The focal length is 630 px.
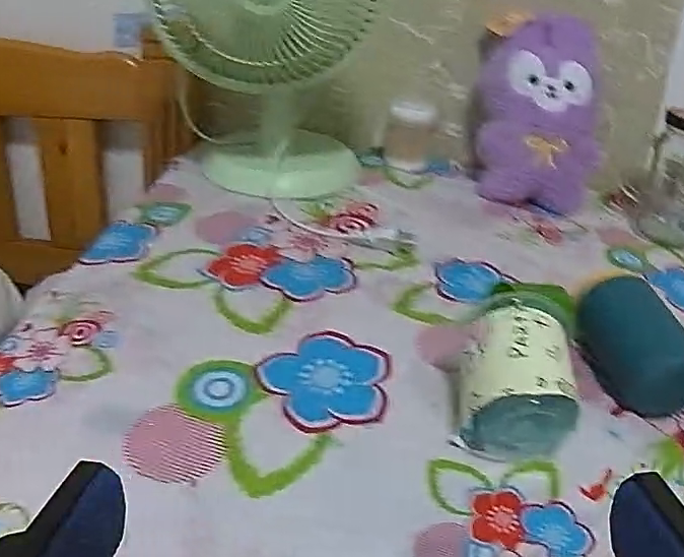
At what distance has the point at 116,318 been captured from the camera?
0.423 meters

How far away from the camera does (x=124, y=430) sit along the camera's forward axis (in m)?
0.332

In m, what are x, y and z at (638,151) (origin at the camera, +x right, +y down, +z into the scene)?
(0.376, -0.163, 0.720)

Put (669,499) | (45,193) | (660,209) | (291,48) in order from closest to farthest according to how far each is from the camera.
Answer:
(669,499) → (291,48) → (660,209) → (45,193)

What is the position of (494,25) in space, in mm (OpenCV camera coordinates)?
(171, -287, 653)

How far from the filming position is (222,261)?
0.507 meters

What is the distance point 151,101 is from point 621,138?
585 mm

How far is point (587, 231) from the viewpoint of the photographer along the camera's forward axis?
62.9 centimetres

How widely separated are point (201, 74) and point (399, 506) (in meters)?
0.420

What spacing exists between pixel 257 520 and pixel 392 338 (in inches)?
7.07

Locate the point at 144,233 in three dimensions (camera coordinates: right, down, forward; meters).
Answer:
(-0.175, -0.040, 0.534)

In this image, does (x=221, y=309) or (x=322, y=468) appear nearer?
(x=322, y=468)

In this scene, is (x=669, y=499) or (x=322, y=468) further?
(x=322, y=468)

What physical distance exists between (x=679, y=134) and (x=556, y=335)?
1.248 ft

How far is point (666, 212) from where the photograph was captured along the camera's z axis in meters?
0.609

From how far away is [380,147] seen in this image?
764 millimetres

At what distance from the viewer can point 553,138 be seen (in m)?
0.627

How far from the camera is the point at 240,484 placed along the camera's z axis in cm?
31.0

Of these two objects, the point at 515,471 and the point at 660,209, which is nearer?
the point at 515,471

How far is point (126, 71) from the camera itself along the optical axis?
0.706 meters

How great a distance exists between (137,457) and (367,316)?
0.203 meters

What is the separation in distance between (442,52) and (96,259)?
1.503ft

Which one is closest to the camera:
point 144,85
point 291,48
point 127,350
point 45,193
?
point 127,350
